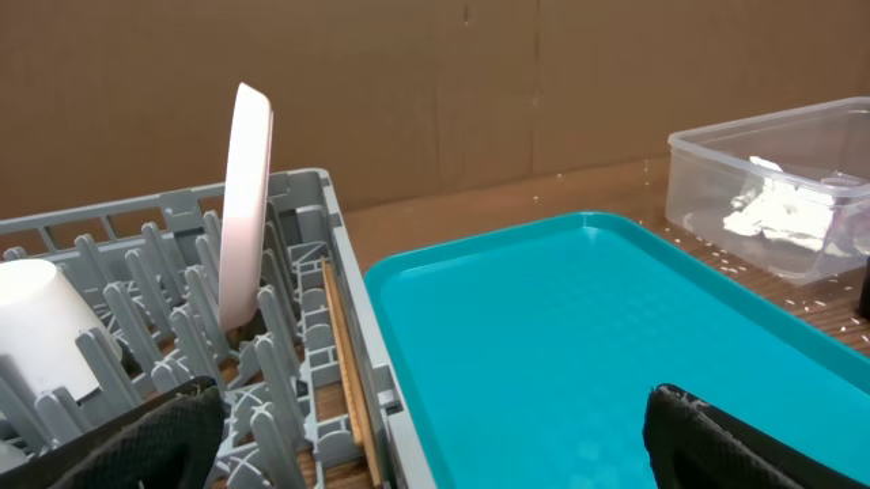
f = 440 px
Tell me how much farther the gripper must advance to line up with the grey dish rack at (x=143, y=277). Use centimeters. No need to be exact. approximately 24 centimeters
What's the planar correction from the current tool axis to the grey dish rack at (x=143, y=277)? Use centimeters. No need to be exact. 24 centimeters to the left and 11 centimeters down
